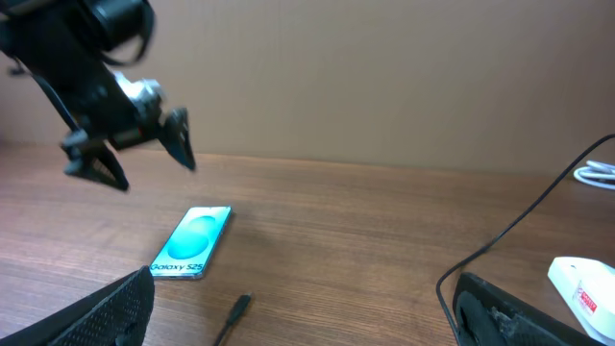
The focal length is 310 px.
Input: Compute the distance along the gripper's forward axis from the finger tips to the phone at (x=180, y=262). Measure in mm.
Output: 217 mm or so.
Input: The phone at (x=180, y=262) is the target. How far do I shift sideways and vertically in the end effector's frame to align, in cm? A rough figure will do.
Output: It's 15 cm to the left and 18 cm down in the gripper's frame.
